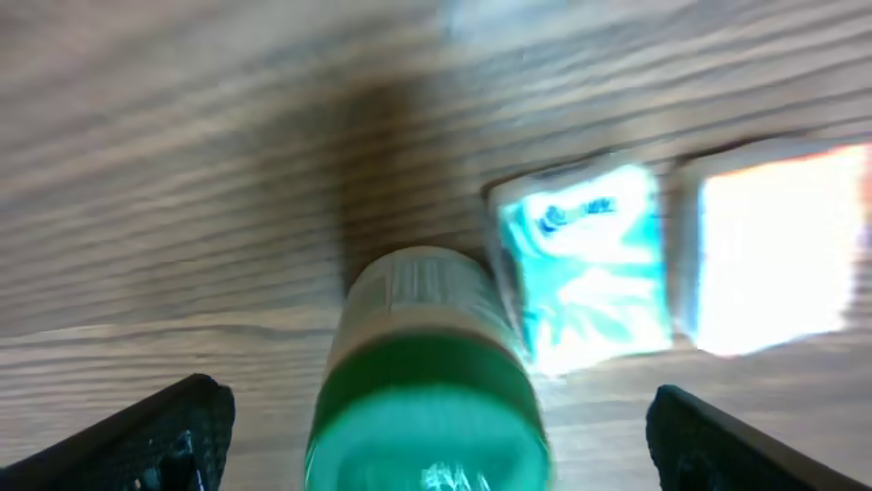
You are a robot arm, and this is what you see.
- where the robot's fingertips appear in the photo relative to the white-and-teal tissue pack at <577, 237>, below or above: below
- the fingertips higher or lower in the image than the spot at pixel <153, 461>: higher
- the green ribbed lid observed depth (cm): 11
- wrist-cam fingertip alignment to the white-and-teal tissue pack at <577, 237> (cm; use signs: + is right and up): (+5, +1)
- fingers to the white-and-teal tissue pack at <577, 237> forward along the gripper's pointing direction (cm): 7
